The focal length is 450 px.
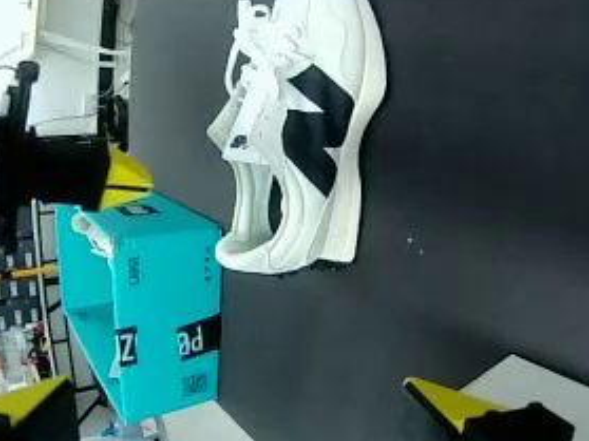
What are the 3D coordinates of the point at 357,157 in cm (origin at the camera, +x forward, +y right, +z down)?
(38.2, 5.6, -5.5)

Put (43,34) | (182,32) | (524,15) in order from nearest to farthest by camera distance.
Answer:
(524,15), (182,32), (43,34)

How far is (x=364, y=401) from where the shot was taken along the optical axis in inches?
16.54

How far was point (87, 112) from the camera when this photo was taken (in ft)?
9.920

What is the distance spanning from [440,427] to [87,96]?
3.460m

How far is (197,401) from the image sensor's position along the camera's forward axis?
0.636 meters

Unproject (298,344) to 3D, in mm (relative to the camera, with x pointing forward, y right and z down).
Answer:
(494, 7, 141)

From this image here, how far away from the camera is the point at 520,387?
25.2 cm

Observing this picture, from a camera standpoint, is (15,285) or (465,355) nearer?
(465,355)

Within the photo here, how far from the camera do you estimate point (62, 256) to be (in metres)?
0.820

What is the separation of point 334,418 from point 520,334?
0.801ft

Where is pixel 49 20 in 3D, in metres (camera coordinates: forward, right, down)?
(2.685, -1.758, -1.517)

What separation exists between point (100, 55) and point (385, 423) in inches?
131.69

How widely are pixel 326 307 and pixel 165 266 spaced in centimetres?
21.9

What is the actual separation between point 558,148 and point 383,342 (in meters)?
0.232

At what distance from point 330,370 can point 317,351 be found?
0.026 metres

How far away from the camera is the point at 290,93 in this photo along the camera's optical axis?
34.1 cm

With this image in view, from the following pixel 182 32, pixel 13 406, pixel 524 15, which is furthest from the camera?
pixel 182 32

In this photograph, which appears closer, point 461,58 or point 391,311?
point 461,58

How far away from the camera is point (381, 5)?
0.355 metres

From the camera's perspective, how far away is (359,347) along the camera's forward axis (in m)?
0.421

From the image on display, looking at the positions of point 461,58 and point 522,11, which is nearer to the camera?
point 522,11

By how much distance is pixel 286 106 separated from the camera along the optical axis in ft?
1.112
